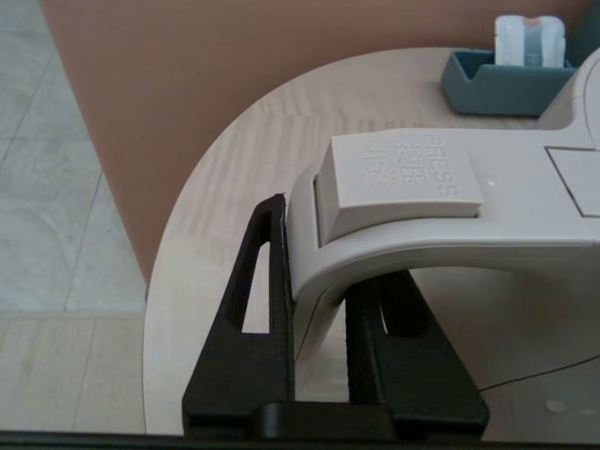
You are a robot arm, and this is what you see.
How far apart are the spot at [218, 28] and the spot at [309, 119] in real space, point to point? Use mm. 167 millimeters
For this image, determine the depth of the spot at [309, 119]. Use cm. 36.8 centimeters
